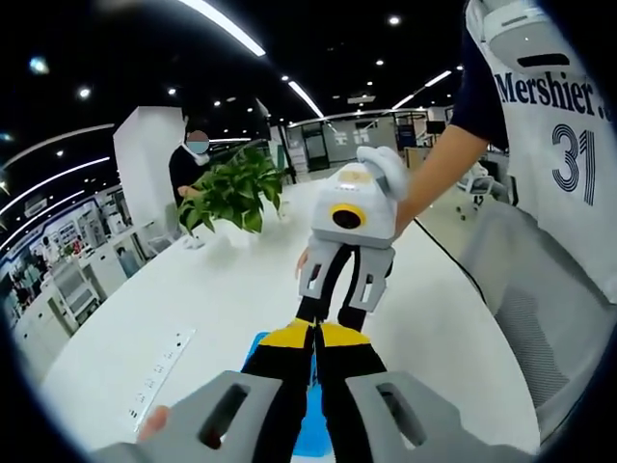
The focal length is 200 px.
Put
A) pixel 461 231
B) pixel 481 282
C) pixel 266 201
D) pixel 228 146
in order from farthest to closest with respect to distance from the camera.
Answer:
pixel 228 146
pixel 461 231
pixel 266 201
pixel 481 282

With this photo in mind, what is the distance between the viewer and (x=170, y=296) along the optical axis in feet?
1.554

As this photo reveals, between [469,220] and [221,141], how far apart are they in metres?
5.239

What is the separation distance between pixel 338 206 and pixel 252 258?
20.16 inches

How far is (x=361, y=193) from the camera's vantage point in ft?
0.488

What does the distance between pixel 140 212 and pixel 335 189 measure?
313.4 cm

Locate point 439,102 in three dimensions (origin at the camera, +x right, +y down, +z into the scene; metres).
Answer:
(3.720, -3.780, 4.124)

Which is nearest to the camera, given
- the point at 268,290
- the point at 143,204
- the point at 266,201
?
the point at 268,290

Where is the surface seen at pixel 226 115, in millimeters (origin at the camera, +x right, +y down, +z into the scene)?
(-1921, -2652, 3746)

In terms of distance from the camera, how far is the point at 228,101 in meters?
3.235

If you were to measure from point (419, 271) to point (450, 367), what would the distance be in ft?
0.776

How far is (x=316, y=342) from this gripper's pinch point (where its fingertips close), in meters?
0.013

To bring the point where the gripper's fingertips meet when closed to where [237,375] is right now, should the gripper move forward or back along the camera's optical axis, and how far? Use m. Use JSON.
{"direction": "back", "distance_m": 0.062}

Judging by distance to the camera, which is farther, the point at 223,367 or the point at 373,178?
the point at 223,367

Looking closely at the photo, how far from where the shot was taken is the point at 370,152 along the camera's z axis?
168 mm

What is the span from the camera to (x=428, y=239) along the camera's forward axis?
49.6cm

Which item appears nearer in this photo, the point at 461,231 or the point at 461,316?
the point at 461,316

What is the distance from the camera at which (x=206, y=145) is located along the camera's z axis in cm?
119.9

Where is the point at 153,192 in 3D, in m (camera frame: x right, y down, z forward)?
(-2.155, -0.552, 2.131)

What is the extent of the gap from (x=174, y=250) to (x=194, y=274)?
1.330 ft

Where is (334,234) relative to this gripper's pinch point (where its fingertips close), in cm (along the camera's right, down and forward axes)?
(1.7, -5.7, 7.0)

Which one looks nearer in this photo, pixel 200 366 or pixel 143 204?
pixel 200 366

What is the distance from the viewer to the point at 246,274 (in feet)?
1.741

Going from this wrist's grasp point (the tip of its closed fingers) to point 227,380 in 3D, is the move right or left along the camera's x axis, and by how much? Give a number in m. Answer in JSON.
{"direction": "left", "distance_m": 0.031}

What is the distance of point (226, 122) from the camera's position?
13.823 feet

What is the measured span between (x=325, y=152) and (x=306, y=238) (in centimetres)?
526.6

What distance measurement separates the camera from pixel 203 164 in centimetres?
121.1
